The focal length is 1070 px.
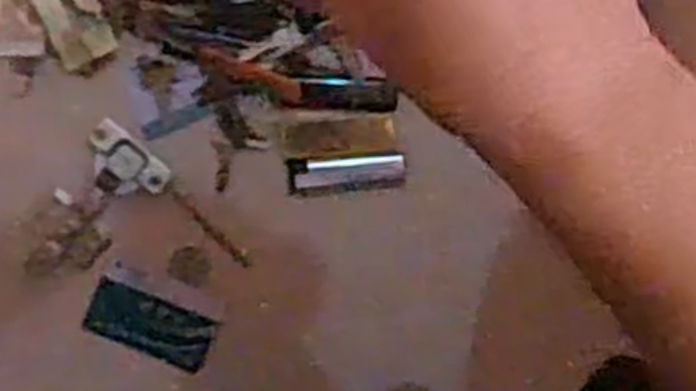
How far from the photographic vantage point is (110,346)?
28.61 inches

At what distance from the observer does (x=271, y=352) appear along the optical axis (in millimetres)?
732

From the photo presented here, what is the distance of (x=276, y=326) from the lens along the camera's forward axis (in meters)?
0.731

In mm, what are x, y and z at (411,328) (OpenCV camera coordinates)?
(42, 86, 713)

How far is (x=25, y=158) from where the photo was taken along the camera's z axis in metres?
0.707

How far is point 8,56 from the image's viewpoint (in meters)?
0.686

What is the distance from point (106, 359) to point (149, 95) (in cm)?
17.9

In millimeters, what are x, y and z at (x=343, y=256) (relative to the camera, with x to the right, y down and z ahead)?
(-3, 40, 721)

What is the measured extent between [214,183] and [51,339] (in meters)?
0.150

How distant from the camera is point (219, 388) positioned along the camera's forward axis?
0.732 metres

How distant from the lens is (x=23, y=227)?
0.711 metres

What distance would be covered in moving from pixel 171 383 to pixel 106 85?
0.672 feet

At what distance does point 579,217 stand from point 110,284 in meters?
0.504

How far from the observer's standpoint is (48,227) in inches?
28.10

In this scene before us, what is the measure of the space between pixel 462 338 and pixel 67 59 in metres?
0.314

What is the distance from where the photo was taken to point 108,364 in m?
0.725

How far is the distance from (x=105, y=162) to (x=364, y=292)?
193mm

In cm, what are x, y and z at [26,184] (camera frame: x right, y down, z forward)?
(-21.3, -0.7, 70.9)
